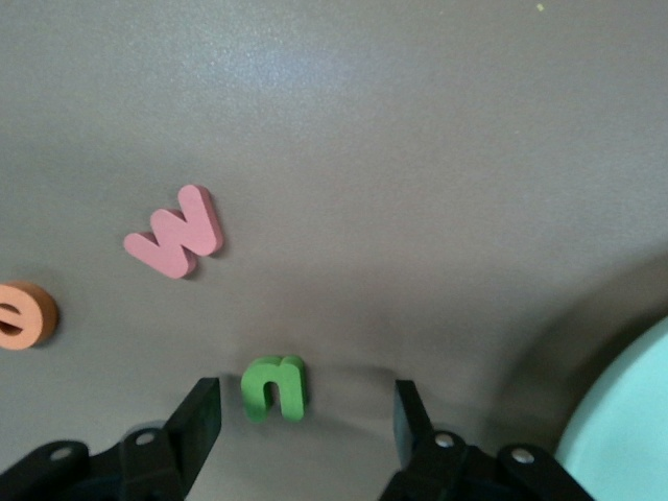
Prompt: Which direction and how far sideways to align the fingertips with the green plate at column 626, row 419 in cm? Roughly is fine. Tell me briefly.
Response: It comes to 12 cm right.

